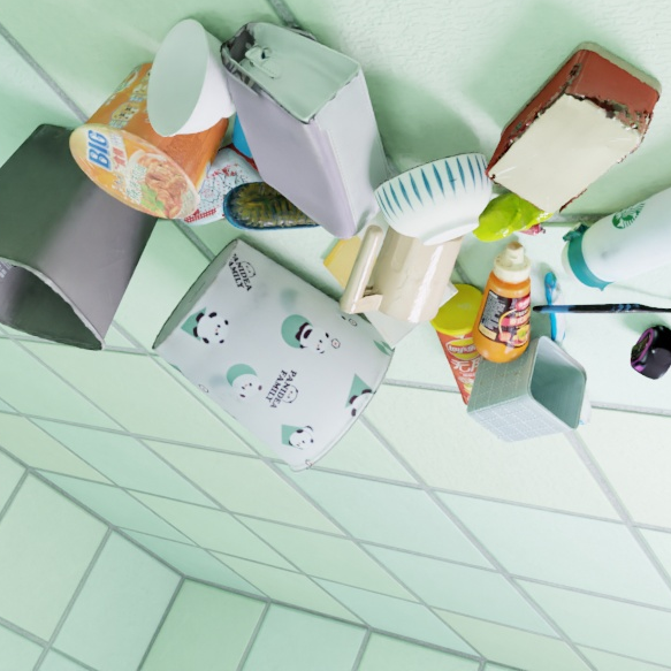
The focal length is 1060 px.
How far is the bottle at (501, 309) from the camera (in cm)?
119.1
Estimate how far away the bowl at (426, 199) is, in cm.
103.9
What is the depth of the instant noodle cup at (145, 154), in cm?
114.8
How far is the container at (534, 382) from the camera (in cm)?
125.7
